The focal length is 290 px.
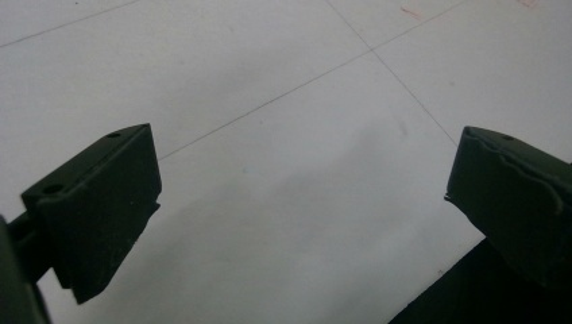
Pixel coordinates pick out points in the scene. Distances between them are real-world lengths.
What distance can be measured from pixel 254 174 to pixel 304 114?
40 mm

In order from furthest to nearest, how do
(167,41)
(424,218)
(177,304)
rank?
1. (167,41)
2. (424,218)
3. (177,304)

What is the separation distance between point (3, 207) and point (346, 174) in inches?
5.56

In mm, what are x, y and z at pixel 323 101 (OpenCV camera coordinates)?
(19, -31, 149)

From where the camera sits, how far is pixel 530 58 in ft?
0.571

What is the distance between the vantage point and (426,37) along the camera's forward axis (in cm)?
17.2

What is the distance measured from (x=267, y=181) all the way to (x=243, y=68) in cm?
6.2

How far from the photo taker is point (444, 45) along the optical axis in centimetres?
17.1

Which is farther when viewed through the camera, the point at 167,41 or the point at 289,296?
the point at 167,41

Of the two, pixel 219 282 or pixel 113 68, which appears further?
pixel 113 68

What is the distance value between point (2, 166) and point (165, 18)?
0.103 metres

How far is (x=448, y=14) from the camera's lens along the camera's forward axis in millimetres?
181

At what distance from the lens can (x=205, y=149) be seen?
133mm

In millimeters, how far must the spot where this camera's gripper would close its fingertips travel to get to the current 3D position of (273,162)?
29

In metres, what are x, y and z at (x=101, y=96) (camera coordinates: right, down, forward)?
(-0.087, -0.031, 0.137)

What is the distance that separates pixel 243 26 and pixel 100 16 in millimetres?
75

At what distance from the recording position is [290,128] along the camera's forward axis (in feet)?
0.463

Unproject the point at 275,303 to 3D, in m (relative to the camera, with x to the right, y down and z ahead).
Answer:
(-0.004, 0.054, 0.113)

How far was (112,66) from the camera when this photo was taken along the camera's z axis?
5.66 inches

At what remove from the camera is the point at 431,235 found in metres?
0.129

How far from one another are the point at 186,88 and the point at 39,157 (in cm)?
6.9

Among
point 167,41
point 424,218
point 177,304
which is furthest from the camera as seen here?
point 167,41

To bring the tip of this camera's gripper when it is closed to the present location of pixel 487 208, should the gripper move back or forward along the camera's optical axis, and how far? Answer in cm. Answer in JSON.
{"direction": "back", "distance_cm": 3.4}

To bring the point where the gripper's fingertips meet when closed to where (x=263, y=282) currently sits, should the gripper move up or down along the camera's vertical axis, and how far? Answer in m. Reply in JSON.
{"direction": "down", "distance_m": 0.052}

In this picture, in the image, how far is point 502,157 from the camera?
0.068 meters

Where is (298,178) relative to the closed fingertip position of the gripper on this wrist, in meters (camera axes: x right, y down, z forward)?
(0.001, 0.012, 0.025)

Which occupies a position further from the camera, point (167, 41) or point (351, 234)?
point (167, 41)
